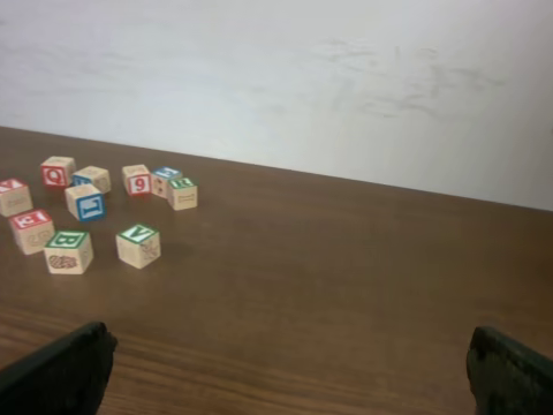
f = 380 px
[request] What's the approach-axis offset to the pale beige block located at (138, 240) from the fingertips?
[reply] 24.5 cm
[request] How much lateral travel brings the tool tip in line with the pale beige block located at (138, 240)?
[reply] 14.8 cm to the left
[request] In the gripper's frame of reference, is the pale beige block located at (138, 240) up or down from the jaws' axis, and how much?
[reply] 11.1 cm down
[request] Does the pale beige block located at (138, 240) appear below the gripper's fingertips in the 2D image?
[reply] no
